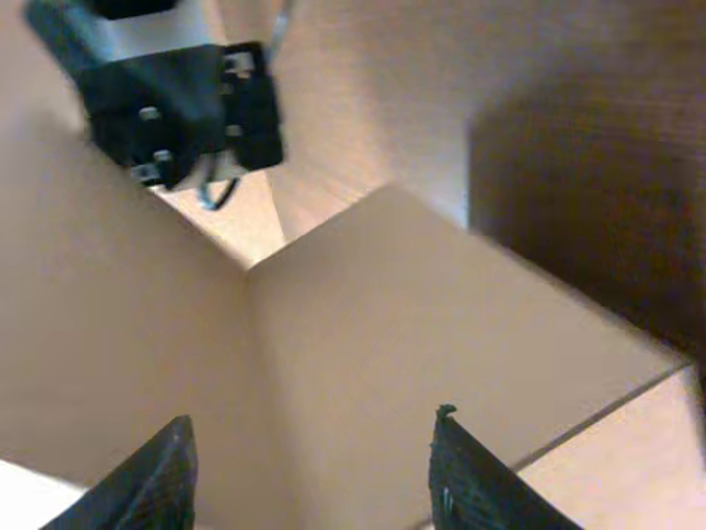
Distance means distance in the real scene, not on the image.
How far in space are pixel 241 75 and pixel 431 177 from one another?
0.451 feet

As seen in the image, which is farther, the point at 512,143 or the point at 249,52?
the point at 249,52

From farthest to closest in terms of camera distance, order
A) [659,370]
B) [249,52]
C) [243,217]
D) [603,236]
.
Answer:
[243,217], [249,52], [603,236], [659,370]

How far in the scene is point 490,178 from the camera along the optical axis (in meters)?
0.262

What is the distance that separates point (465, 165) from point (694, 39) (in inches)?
5.45

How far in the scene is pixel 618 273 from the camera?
0.203 m

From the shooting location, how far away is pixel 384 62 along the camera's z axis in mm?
326

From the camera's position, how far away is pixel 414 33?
282 mm

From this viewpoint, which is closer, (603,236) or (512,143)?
(603,236)

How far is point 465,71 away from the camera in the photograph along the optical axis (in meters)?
0.250

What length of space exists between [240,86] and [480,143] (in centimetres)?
13.4

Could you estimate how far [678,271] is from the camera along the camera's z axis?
0.177 meters

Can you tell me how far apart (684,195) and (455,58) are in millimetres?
135

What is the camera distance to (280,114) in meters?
0.272

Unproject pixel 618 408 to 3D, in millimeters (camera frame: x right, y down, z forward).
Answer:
(77, 42, 145)

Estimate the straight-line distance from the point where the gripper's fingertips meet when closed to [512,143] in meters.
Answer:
0.189

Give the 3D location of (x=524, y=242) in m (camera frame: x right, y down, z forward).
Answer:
(0.088, -0.012, 0.254)

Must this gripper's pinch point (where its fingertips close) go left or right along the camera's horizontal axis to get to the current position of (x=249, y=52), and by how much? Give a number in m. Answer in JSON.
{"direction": "left", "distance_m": 0.050}

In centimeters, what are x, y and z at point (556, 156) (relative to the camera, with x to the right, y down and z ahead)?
(8.7, -4.7, 21.3)

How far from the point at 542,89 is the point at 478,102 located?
45mm

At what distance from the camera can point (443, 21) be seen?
9.96 inches

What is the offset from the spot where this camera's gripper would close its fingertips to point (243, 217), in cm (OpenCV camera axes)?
(-21.5, -13.2, 86.2)

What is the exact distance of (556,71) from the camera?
197 mm

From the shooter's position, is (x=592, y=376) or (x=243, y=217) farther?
(x=243, y=217)

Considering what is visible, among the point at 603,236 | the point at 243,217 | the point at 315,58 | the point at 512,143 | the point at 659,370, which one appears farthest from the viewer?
the point at 243,217

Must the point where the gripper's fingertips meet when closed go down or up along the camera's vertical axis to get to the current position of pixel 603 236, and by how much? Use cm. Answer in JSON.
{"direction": "up", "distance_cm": 4.6}
